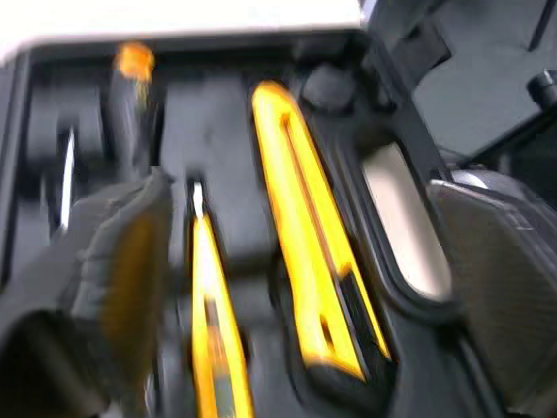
depth of the spot at pixel (467, 248)
(Unit: meters) -> 0.085 m
Is it the case that the spot at pixel (94, 400) is closer to the camera than the spot at pixel (452, 410)? Reply YES or NO. -> YES
The spot at pixel (159, 271) — depth? (Unit: meters) -> 0.085 m
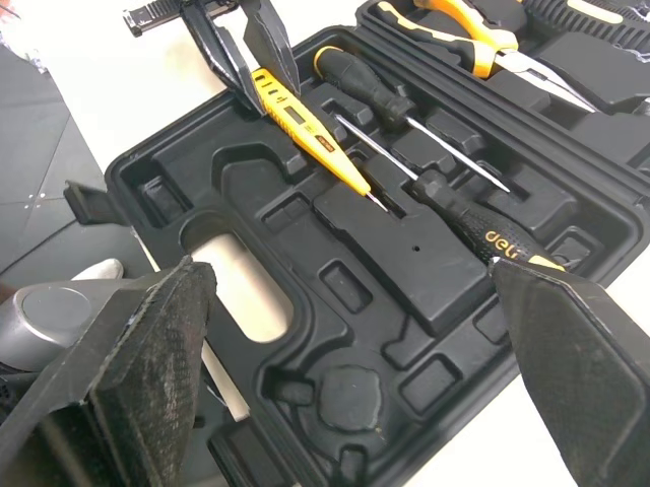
depth of the spot at pixel (519, 74)
(Unit: meters) -> 0.243 m
Is it the case that the spot at pixel (606, 181) is closer to the camera than the spot at pixel (445, 127)? Reply YES or NO. -> YES
The spot at pixel (379, 121) — depth? (Unit: meters) -> 0.246 m
